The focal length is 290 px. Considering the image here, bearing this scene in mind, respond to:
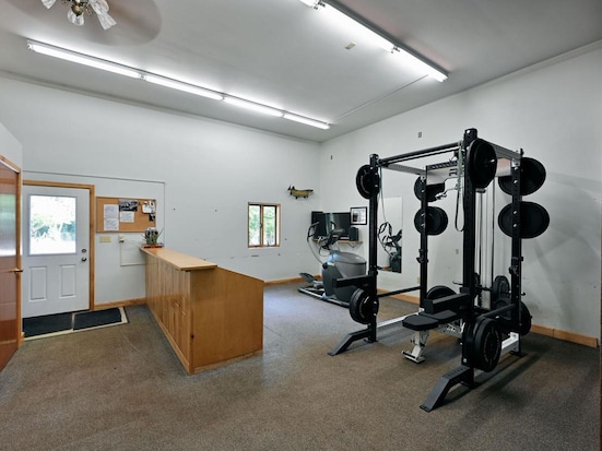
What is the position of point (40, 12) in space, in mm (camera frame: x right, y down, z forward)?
(-2739, -2240, 2986)

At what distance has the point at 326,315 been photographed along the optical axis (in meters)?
4.68

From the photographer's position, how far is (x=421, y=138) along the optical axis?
18.0ft

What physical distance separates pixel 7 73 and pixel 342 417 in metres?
6.30

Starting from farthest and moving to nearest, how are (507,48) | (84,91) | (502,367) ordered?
(84,91) → (507,48) → (502,367)

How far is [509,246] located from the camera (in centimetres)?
428

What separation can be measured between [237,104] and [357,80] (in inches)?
86.6

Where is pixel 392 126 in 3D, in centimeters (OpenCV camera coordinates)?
(190, -206, 601)

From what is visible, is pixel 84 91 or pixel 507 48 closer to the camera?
pixel 507 48

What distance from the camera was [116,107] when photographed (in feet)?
16.6

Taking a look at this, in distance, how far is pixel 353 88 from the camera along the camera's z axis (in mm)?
4777

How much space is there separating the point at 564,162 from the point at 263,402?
4.63 m

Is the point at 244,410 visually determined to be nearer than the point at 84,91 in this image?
Yes

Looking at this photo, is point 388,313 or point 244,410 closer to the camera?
point 244,410

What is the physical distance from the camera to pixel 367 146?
656 cm

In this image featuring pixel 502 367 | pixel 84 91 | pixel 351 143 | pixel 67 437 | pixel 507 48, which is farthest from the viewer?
pixel 351 143

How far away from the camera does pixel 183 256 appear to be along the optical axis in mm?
3797

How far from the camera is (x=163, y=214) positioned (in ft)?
18.0

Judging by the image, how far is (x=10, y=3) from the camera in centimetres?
287

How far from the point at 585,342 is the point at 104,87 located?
7785 millimetres

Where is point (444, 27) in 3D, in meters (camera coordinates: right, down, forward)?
(1.61, -2.23, 3.29)

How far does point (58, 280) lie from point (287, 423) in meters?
4.53

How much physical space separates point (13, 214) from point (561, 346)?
6.61 meters
